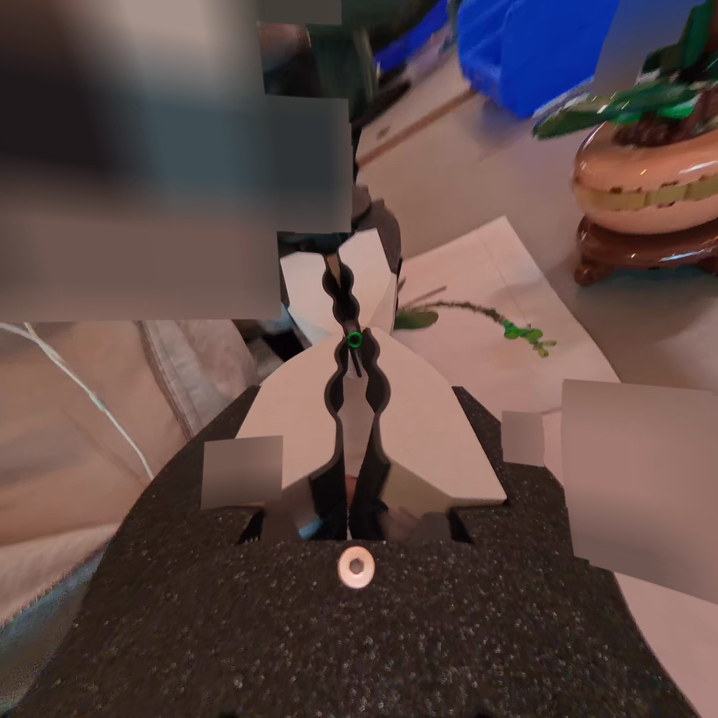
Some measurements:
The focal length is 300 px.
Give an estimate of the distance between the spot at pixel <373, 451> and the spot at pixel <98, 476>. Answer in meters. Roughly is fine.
Estimated: 0.20 m.

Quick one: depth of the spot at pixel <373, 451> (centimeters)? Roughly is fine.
7 cm or so.

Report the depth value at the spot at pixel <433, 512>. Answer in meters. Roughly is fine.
It's about 0.06 m away.

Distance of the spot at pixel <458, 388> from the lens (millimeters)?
Looks like 94 mm.

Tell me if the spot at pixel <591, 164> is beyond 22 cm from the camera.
No.

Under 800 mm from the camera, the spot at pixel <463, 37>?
Yes.

